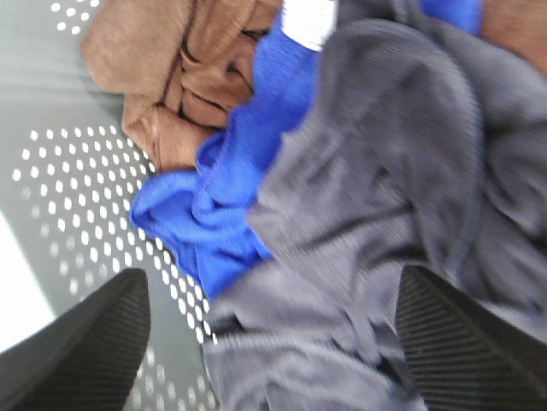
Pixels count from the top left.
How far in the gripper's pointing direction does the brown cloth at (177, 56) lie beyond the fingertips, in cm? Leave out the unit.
16.5
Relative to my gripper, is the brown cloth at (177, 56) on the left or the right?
left
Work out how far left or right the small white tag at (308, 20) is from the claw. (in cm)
right 2.0
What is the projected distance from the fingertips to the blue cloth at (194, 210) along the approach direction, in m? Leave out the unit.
0.138
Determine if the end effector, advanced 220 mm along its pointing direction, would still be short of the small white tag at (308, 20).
nope
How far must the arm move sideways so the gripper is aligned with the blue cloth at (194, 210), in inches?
left 1.8
